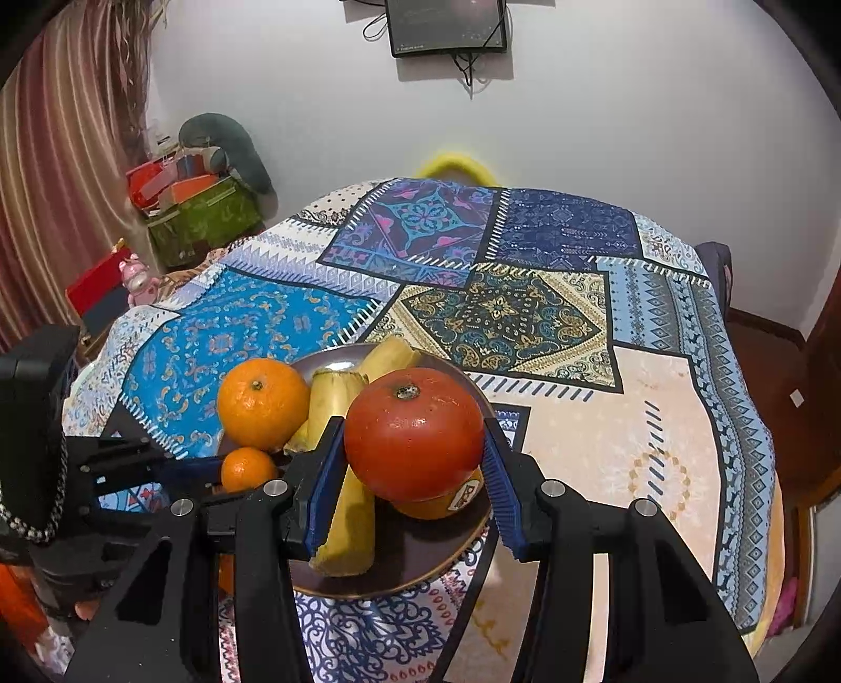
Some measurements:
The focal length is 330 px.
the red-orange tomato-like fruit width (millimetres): 46
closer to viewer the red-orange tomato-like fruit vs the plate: red-orange tomato-like fruit
